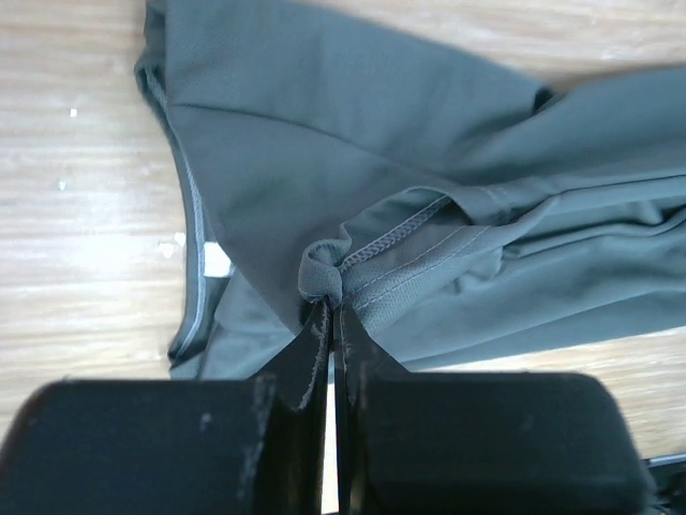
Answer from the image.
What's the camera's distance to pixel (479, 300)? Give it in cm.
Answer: 28.9 centimetres
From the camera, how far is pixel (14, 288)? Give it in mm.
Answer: 228 millimetres
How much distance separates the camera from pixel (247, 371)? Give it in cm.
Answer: 26.9 centimetres
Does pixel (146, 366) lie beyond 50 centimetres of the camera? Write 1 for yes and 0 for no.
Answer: 0
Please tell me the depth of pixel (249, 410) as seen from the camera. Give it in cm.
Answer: 3.3 centimetres
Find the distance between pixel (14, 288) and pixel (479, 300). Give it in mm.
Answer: 281 millimetres
